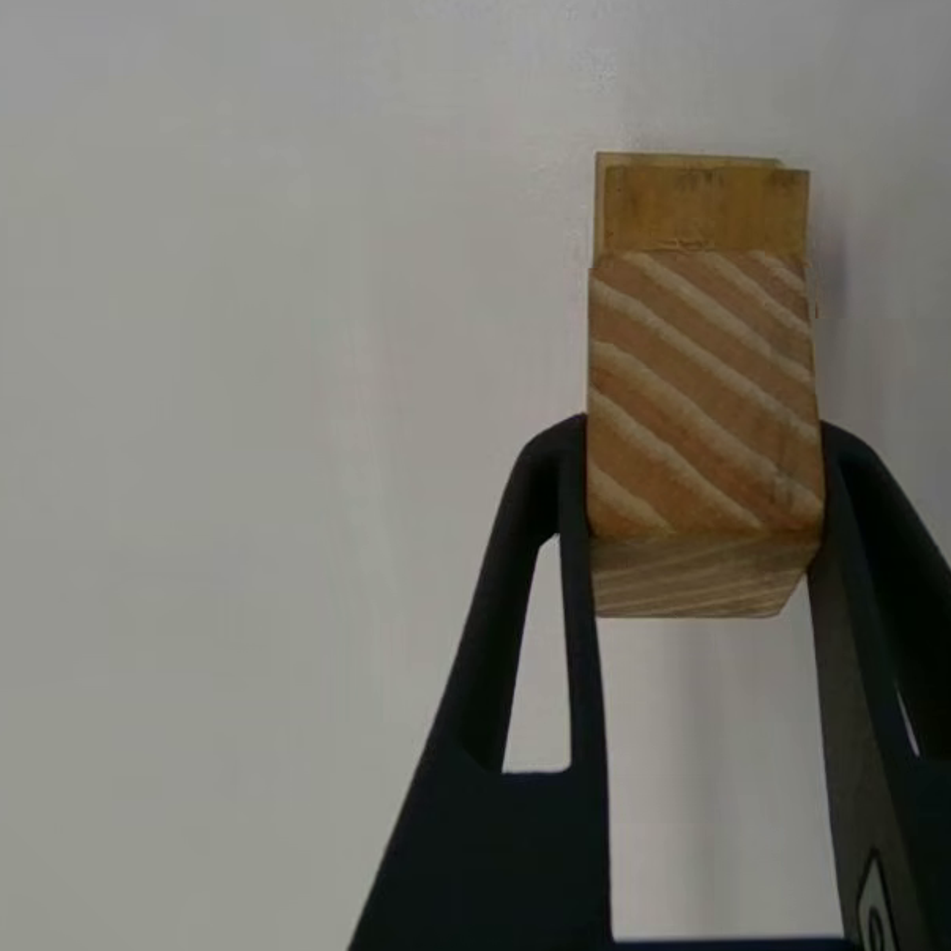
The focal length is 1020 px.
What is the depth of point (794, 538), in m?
0.11
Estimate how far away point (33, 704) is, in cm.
24.3
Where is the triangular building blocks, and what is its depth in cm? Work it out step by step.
Location: (702, 420)
Endpoints: (587, 385), (816, 385)
Apparent size = 816 - 587 = 229 px
Real size ≈ 2.6 cm
Depth = focal length · real size / apparent size = 1020 · 2.6 / 229 = 11.6 cm
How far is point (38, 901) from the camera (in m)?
0.26
